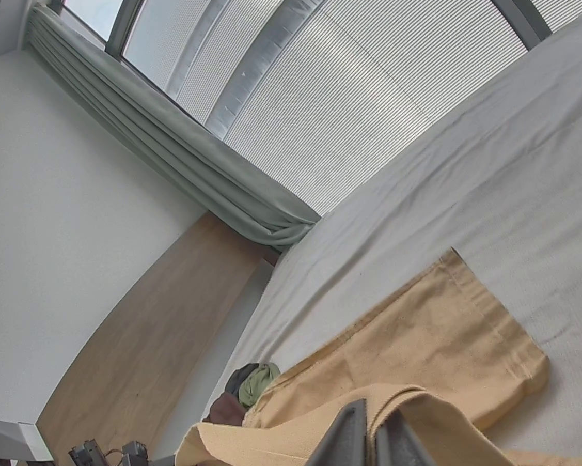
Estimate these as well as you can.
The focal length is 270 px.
Identify whichever of point (508, 145) and point (245, 379) lies farther from the camera.
=> Point (245, 379).
At what distance from the camera does point (525, 122) appear?
=> ~36.3 centimetres.
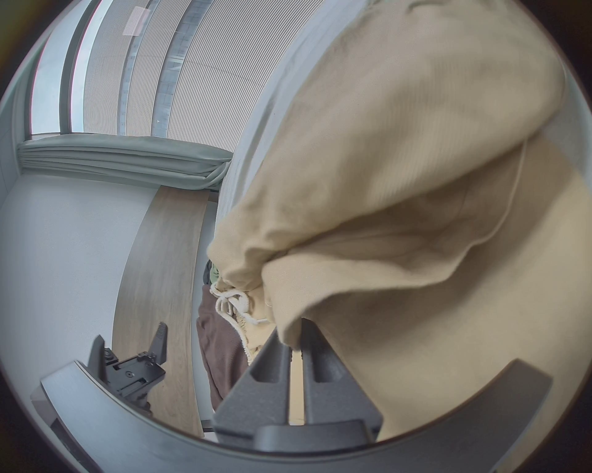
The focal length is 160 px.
Identify whichever of point (224, 147) and point (237, 100) lies farther from the camera.
=> Point (224, 147).
At what distance from the camera does point (176, 259) appear?
=> ~74.7 centimetres.
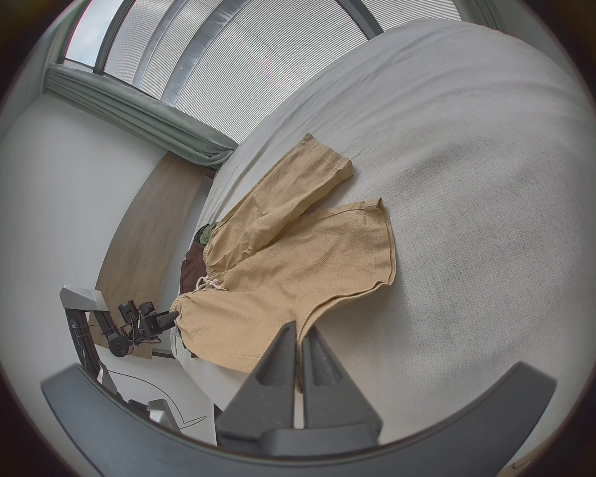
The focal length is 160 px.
Identify whichever of point (246, 274) and point (429, 183) lies farther from the camera.
=> Point (246, 274).
At what distance from the camera does point (262, 141) appear?
=> ~68.4 centimetres.
